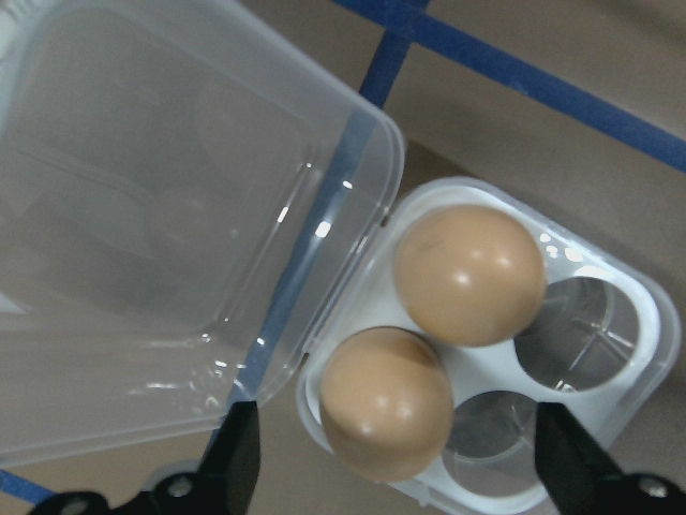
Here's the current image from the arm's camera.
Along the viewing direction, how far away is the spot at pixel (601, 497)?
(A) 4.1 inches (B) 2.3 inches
(A) 4.1 inches
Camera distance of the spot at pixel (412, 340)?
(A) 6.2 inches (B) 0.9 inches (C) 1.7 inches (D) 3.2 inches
(A) 6.2 inches
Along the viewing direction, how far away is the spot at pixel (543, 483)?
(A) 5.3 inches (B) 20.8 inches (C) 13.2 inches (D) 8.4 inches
(A) 5.3 inches
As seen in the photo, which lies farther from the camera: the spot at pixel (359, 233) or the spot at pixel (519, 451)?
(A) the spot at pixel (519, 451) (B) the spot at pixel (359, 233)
(A) the spot at pixel (519, 451)
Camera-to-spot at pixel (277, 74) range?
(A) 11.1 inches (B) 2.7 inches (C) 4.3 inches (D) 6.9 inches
(D) 6.9 inches
